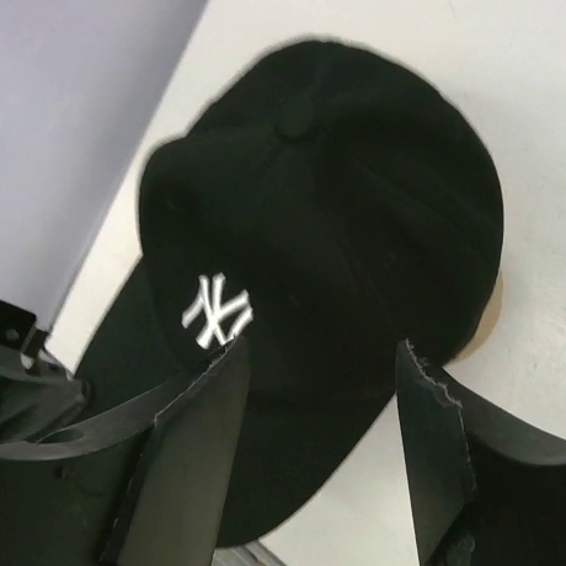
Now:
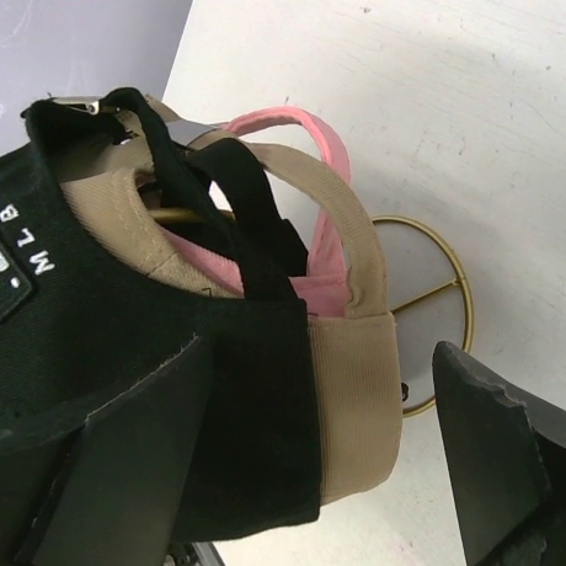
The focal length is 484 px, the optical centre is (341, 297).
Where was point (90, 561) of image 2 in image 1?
on the gripper
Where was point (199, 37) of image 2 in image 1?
[197, 82]
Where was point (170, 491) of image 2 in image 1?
on the gripper
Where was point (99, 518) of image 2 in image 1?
on the gripper
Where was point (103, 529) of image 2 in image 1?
on the gripper
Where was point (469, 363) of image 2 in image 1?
on the gripper
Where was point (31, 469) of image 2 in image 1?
on the gripper
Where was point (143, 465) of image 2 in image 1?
on the gripper
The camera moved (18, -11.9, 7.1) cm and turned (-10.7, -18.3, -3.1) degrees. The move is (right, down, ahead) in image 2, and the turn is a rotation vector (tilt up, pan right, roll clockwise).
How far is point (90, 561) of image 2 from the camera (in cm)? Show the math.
Same point in image 1: it moves with the camera, so can't triangulate
Estimated depth ~ 8.0 cm
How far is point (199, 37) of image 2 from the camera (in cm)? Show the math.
Same point in image 1: (197, 82)
Lens distortion: small
Corrected for the turn = (197, 82) rotated by (10.7, 18.3, 3.1) degrees = (364, -30)
Parallax in x = 364 - 199 = 165 px
Pixels from centre = 364 - 341 = 23 px
Depth = (focal length * move right - pixels from centre * move ahead) / parallax = (484 * 18 - 23 * 7.1) / 165 = (8712 - 163.3) / 165 = 8548.7 / 165 = 51.8 cm
